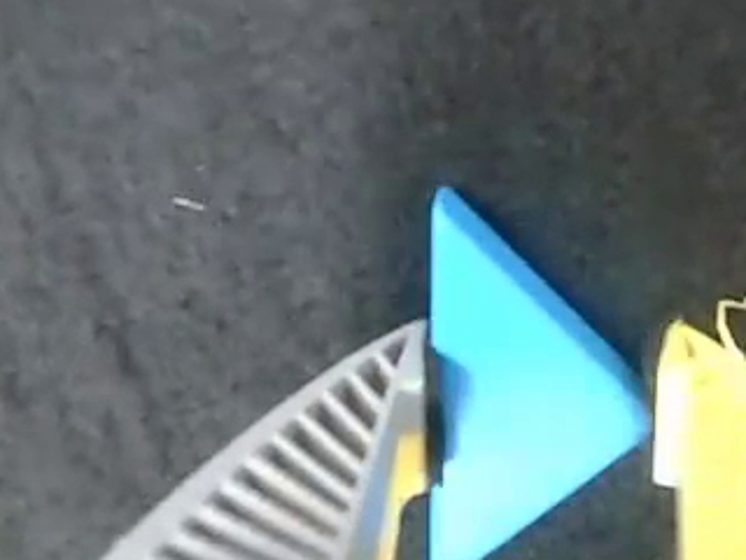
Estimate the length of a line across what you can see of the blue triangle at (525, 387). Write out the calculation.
True span ≈ 2.0 cm
Opposite edges: (439, 387), (637, 387)
Apparent span = 637 - 439 = 198 px
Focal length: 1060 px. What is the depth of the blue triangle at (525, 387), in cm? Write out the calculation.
Depth = focal length · true span / apparent span = 1060 · 2.0 / 198 = 10.7 cm
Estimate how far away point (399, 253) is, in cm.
10.8
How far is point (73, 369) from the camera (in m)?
0.115
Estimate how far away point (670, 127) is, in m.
0.102
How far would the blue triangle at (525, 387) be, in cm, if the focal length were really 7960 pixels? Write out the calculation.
Depth = focal length · true span / apparent span = 7960 · 2.0 / 198 = 80.4 cm
